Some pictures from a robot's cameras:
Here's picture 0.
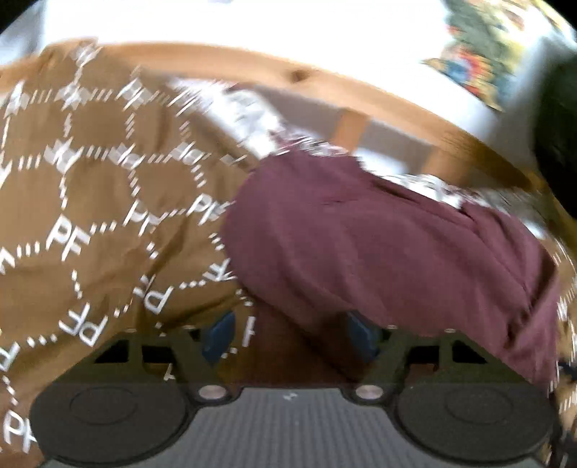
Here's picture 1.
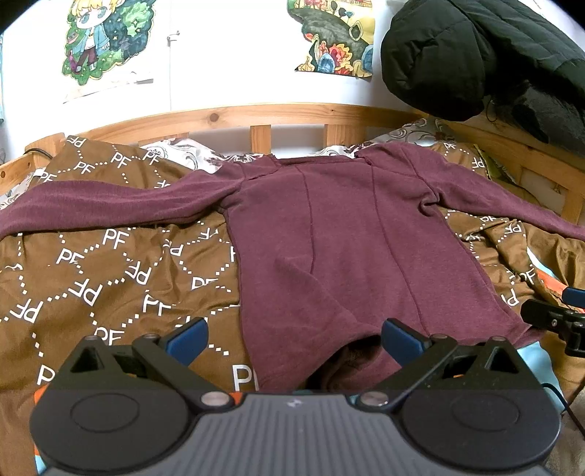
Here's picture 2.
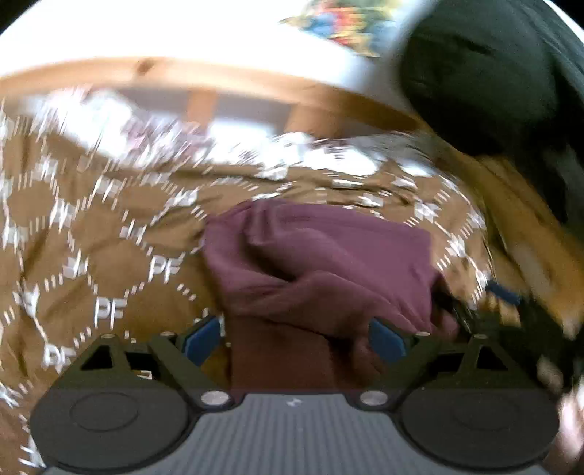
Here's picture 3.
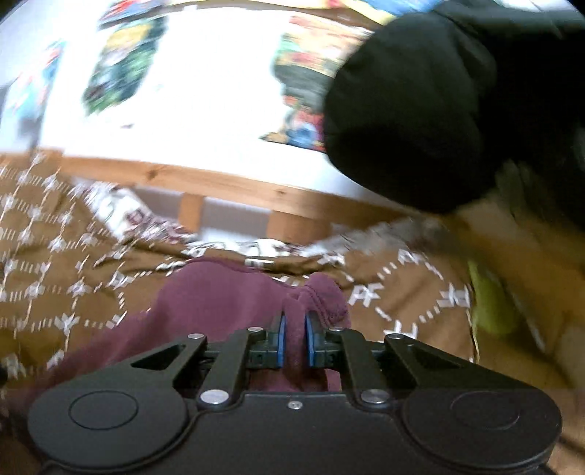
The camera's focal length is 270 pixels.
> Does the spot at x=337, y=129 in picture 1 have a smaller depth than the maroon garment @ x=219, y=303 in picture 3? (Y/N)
N.
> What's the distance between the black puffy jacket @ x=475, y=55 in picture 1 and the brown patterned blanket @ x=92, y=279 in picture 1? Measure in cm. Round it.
68 cm.
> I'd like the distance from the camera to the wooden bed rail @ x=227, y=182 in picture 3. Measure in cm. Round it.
50 cm.
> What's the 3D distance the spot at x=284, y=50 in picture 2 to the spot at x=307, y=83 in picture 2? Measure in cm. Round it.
9 cm.
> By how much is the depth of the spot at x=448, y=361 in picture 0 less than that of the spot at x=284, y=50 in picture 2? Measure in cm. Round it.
32 cm.
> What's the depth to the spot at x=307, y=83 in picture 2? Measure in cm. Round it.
40 cm.
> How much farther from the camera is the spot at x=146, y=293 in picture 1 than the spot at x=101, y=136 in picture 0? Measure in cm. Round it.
7 cm.
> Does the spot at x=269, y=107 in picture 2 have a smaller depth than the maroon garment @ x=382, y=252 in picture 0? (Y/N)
N.
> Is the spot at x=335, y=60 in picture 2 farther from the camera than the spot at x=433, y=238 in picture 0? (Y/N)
Y.
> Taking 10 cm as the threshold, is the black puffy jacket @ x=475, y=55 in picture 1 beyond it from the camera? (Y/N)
Y.
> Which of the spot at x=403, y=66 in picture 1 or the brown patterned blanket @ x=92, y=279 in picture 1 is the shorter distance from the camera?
The brown patterned blanket @ x=92, y=279 in picture 1.
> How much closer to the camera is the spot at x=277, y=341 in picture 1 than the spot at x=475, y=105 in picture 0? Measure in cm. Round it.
18 cm.
